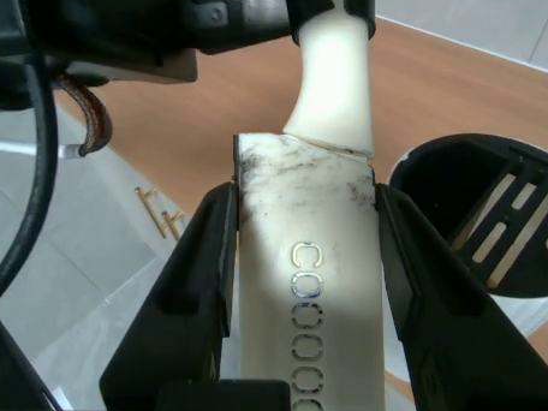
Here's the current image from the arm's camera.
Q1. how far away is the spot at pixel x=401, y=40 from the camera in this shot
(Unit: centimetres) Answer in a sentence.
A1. Looking through the camera, the spot at pixel x=401, y=40 is about 81.1 centimetres away.

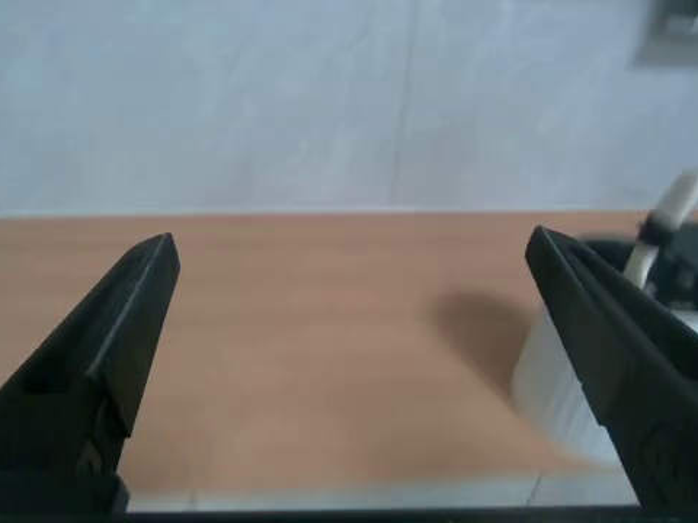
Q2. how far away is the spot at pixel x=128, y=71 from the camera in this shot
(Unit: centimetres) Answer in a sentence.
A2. Looking through the camera, the spot at pixel x=128, y=71 is about 78.4 centimetres away.

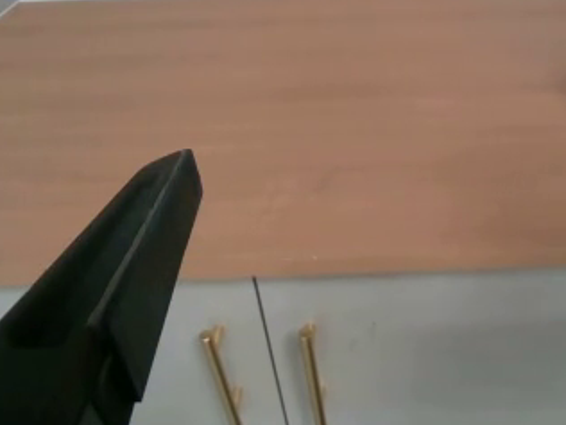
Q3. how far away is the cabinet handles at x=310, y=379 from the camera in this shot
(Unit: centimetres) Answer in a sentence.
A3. Looking through the camera, the cabinet handles at x=310, y=379 is about 51.2 centimetres away.

